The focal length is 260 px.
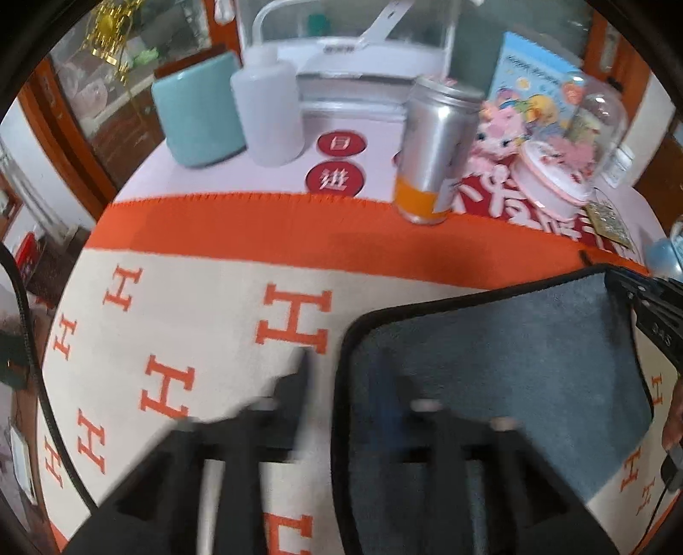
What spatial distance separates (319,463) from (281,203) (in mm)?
198

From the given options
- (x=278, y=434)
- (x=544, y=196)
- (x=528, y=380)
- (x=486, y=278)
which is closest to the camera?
(x=278, y=434)

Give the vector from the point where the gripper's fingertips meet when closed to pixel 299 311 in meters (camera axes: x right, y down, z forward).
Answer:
(-0.026, -0.021, 0.039)

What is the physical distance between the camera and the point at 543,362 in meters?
0.136

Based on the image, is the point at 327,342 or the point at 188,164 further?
the point at 188,164

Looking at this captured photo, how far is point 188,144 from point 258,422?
282mm

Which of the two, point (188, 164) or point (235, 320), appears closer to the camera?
point (235, 320)

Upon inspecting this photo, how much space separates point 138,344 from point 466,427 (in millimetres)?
214

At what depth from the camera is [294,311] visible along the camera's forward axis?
169 millimetres

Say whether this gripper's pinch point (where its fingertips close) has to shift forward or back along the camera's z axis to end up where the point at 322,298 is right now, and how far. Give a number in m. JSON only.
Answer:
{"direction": "forward", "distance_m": 0.043}

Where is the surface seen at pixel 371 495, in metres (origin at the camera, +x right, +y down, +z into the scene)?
(0.015, 0.100, 0.098)

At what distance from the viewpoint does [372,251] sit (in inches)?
7.49

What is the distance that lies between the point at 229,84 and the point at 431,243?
0.791 ft

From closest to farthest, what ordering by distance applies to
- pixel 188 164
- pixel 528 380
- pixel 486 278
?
pixel 528 380, pixel 486 278, pixel 188 164

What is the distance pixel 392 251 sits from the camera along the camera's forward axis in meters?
0.190

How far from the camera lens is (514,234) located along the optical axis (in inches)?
7.89

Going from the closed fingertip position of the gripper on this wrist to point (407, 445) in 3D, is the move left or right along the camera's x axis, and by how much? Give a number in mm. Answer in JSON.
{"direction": "right", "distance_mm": 18}

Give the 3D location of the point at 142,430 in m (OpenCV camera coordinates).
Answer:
(-0.140, 0.100, 0.127)

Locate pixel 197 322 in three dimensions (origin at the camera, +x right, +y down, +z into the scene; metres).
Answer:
(-0.100, 0.023, 0.165)

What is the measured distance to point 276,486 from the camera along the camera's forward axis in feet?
0.387

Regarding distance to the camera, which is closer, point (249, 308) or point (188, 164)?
point (249, 308)

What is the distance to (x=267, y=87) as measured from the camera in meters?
0.170

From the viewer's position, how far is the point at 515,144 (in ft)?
0.662

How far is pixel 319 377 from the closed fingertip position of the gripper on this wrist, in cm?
2.8

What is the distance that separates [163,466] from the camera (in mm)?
47

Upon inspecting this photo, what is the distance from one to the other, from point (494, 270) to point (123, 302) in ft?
1.029

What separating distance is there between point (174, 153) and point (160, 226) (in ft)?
0.323
